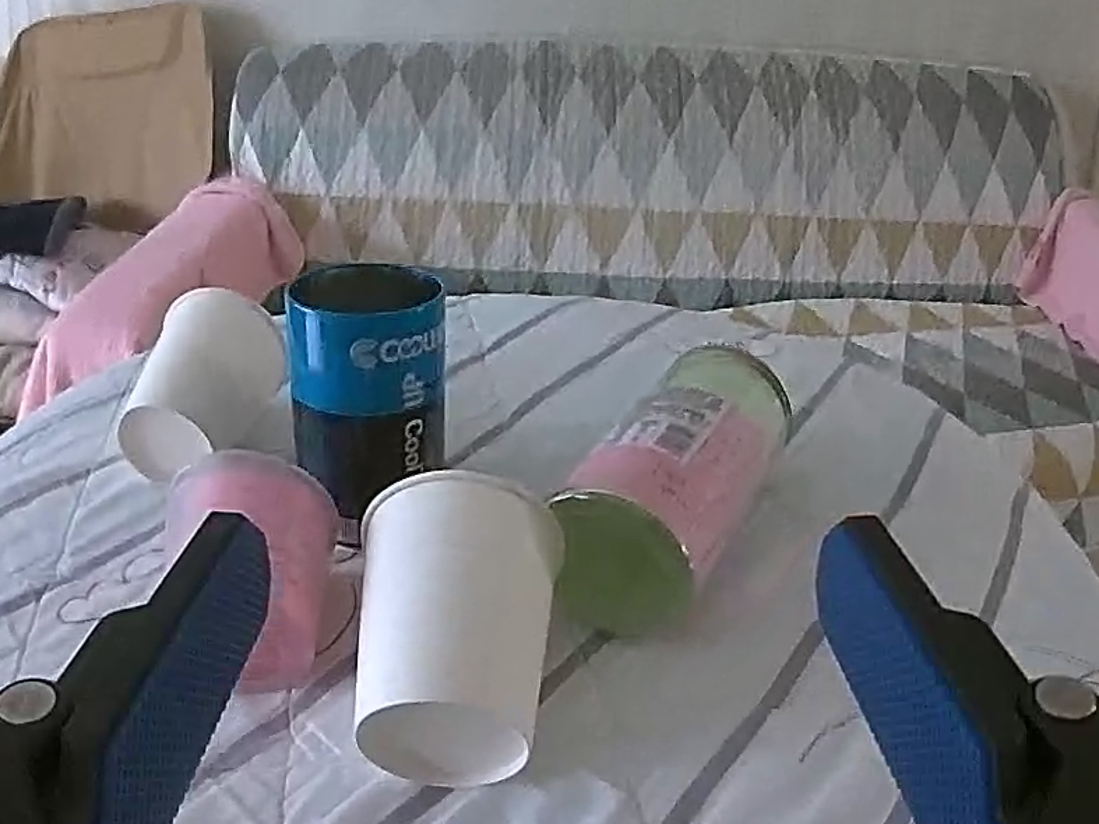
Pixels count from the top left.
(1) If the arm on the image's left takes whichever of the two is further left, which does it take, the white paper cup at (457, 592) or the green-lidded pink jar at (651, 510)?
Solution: The white paper cup
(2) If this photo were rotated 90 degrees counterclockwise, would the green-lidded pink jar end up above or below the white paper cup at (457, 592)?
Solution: Above
